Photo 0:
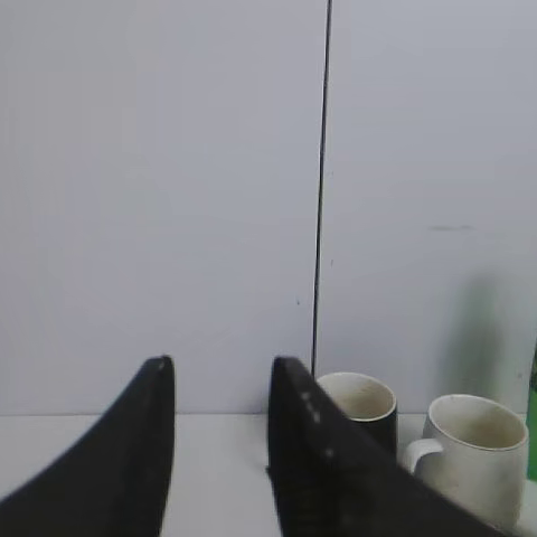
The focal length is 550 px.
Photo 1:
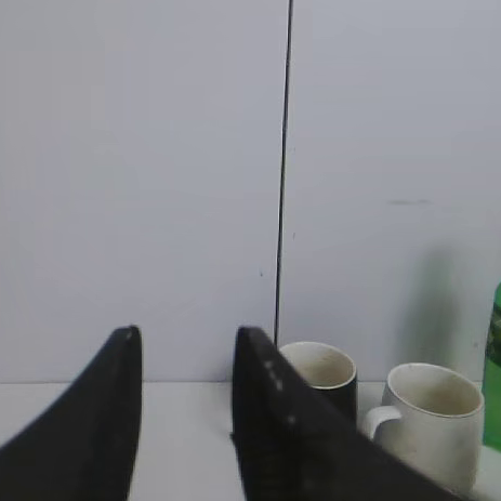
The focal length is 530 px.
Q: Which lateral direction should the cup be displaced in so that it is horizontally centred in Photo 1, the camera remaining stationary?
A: Left.
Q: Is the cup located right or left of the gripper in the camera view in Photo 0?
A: Right.
